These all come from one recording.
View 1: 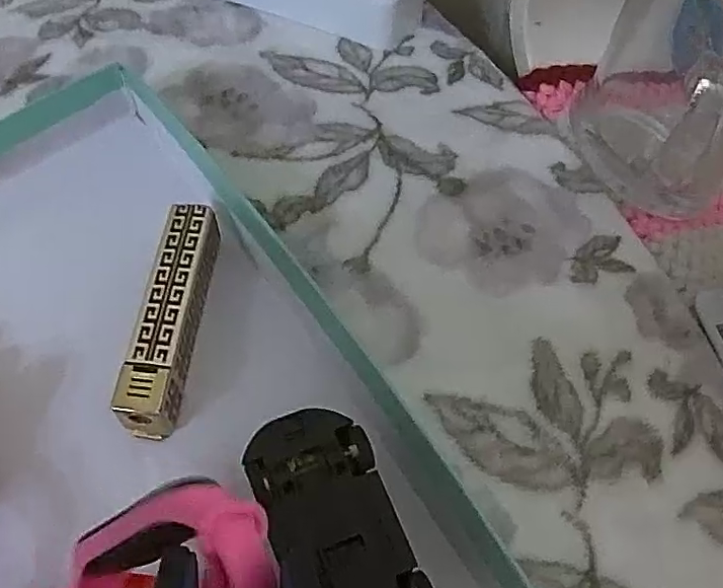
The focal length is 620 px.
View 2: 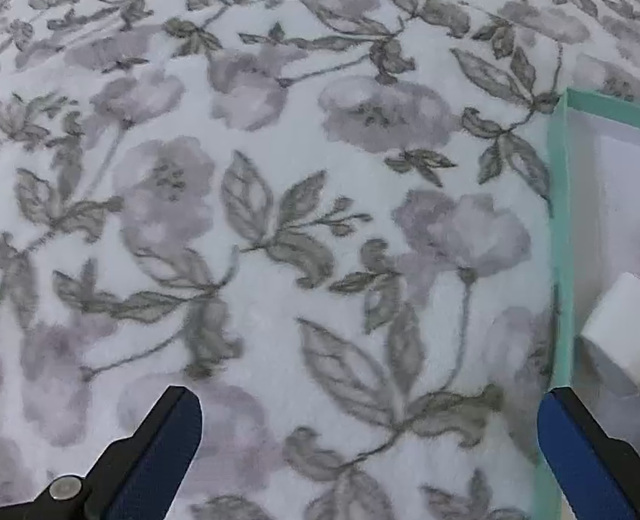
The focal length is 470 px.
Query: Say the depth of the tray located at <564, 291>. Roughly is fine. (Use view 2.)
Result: Depth: 0.18 meters.
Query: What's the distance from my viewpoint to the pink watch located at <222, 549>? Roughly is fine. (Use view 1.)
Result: It's about 0.10 meters away.
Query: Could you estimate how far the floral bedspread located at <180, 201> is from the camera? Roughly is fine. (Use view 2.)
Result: That's 0.24 meters.
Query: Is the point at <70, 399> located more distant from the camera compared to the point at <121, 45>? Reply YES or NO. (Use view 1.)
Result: NO.
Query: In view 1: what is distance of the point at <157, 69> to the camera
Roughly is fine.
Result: It's 0.29 meters away.
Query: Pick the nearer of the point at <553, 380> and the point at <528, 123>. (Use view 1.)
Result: The nearer one is the point at <553, 380>.
